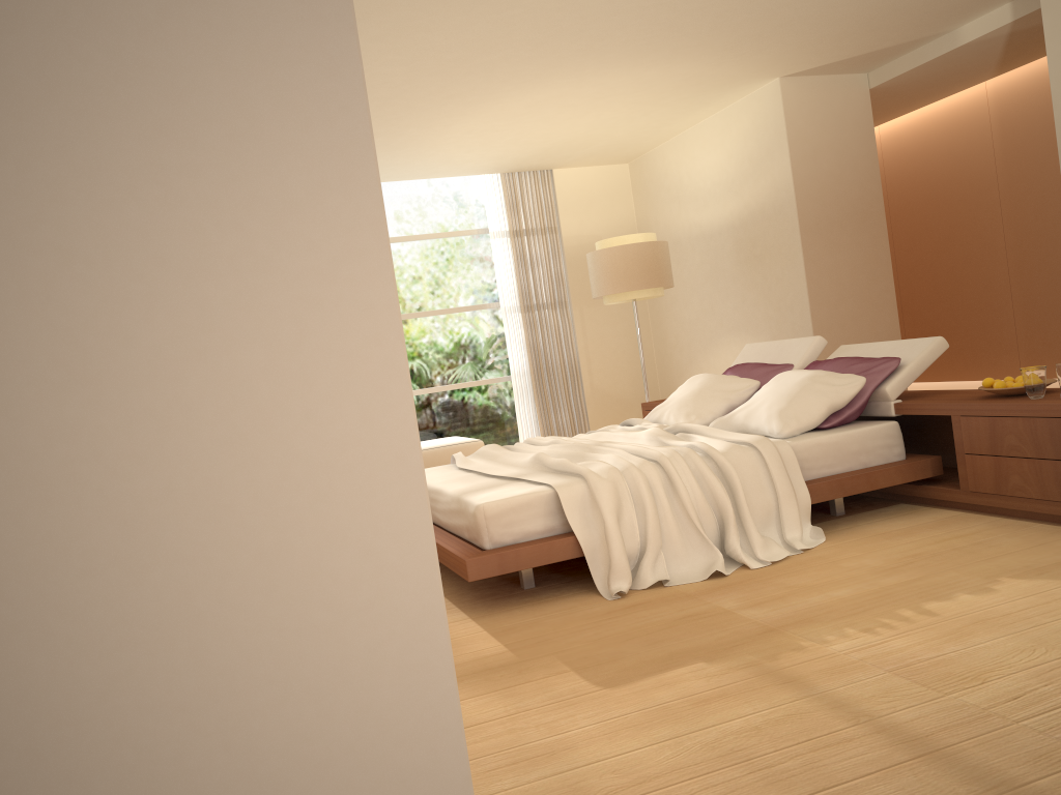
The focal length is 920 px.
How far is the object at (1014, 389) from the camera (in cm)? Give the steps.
Opposite edges: (978, 390), (1057, 380)
True size ~ 38.5 cm
Size in the image = sqrt((1057 - 978)**2 + (390 - 380)**2) = 80 px
Depth = focal length * true size / size in the image = 920 * 38.5 / 80 = 442.8 cm
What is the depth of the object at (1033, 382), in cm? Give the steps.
Opposite edges: (1033, 365), (1033, 399)
True size ~ 15.3 cm
Size in the image = 399 - 365 = 34 px
Depth = focal length * true size / size in the image = 920 * 15.3 / 34 = 414.0 cm
